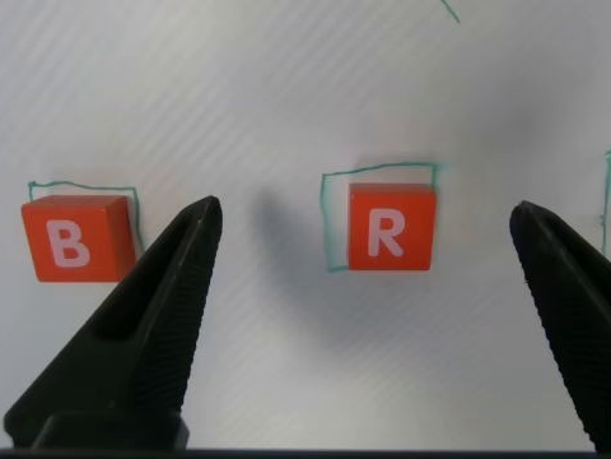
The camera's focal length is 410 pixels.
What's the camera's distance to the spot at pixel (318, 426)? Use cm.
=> 18.8 cm
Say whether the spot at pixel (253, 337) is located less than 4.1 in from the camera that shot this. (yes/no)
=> No
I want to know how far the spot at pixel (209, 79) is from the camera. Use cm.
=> 14.3 cm
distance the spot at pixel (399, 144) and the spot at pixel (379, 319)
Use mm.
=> 72 mm
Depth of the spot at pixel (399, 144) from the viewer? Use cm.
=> 14.7 cm
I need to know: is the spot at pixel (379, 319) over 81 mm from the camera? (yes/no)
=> Yes
